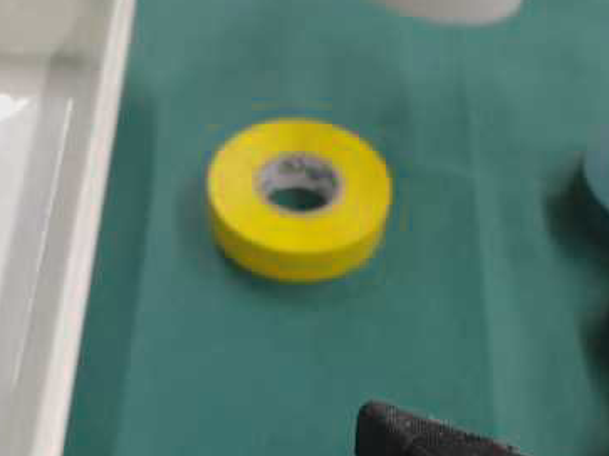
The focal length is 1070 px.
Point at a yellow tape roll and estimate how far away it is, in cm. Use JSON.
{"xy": [299, 190], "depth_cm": 45.5}
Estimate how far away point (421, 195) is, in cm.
45.9
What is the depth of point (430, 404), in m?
0.399
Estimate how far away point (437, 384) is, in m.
0.404
